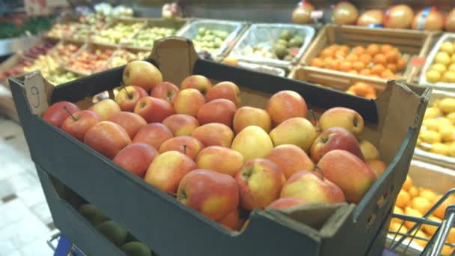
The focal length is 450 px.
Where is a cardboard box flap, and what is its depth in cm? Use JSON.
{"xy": [174, 58], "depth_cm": 95.3}
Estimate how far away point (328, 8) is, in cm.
168.5
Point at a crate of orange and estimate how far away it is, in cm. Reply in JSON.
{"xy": [368, 52], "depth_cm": 152.1}
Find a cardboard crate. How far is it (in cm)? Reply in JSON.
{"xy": [373, 35], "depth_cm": 156.6}
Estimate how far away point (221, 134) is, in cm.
74.0
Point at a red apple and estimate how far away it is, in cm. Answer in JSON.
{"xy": [209, 193], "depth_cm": 61.1}
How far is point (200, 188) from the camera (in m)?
0.615
